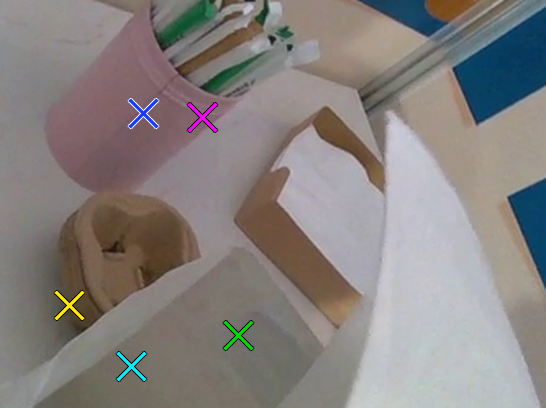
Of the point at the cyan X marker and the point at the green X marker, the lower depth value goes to the point at the green X marker.
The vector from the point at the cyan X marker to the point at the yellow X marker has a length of 20 centimeters.
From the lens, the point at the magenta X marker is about 48 centimeters away.
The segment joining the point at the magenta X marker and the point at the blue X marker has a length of 4 centimeters.
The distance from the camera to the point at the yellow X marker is 48 centimeters.
